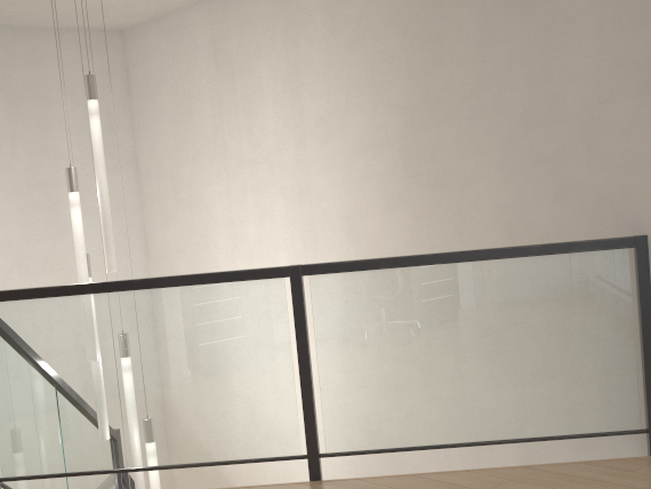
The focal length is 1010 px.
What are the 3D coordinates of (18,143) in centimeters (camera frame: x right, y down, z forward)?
(-220, -72, 745)

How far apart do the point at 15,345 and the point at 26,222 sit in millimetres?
2849

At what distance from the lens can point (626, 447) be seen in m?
4.74

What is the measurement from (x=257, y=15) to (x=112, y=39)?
5.81 ft

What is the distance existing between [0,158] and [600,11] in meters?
4.52

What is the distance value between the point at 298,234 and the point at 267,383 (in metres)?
1.99

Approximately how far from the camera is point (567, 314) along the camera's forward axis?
14.8ft

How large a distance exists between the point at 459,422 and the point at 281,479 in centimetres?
267

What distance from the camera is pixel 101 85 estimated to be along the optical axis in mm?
7868

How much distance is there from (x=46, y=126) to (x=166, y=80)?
938 mm

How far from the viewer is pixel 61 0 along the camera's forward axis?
21.9 ft

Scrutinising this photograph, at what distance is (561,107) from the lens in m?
4.84

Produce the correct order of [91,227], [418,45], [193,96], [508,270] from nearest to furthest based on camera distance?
[508,270] < [418,45] < [193,96] < [91,227]

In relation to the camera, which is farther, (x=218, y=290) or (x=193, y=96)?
(x=193, y=96)

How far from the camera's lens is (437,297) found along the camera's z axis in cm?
457

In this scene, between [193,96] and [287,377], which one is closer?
[287,377]

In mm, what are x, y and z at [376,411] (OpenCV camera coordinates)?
(234, 770, 4634)

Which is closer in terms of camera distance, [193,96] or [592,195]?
[592,195]

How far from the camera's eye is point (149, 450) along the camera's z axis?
4.75 metres

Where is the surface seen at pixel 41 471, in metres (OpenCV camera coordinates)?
(-1.33, 1.07, 4.81)

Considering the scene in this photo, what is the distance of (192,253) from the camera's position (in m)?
7.55

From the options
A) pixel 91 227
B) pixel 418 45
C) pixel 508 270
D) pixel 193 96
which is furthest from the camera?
pixel 91 227

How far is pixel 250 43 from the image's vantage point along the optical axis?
22.0 ft
